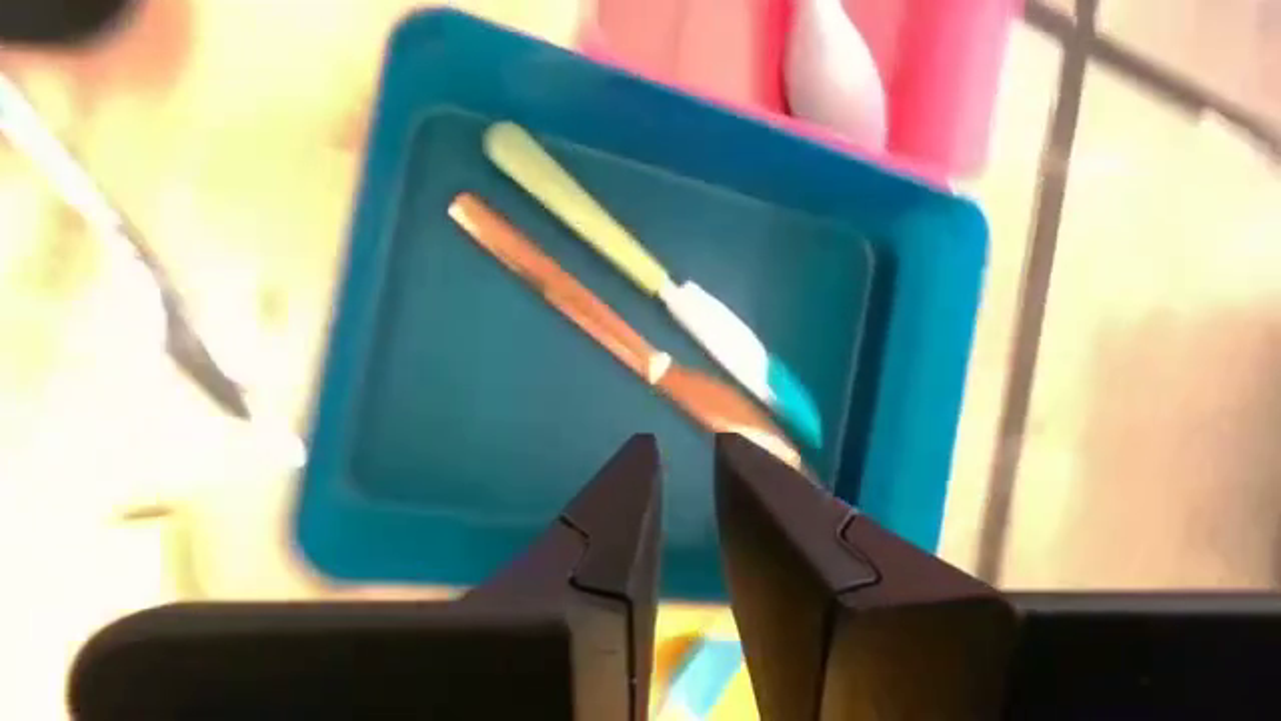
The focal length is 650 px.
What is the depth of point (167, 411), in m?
0.241
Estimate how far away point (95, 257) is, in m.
0.232
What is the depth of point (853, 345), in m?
0.343
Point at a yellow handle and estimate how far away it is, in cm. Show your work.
Pixel: (513, 151)
Edges: (488, 129), (666, 282)
Size in the image = sqrt((666 - 488)^2 + (282 - 129)^2) = 235 px
Physical size: about 10.2 cm
Distance = focal length * physical size / size in the image = 650 * 10.2 / 235 = 28.2 cm
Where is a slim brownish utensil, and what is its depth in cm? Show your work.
Pixel: (709, 399)
Edges: (451, 206), (797, 465)
Size in the image = sqrt((797 - 451)^2 + (465 - 206)^2) = 432 px
Physical size: about 20.5 cm
Distance = focal length * physical size / size in the image = 650 * 20.5 / 432 = 30.8 cm
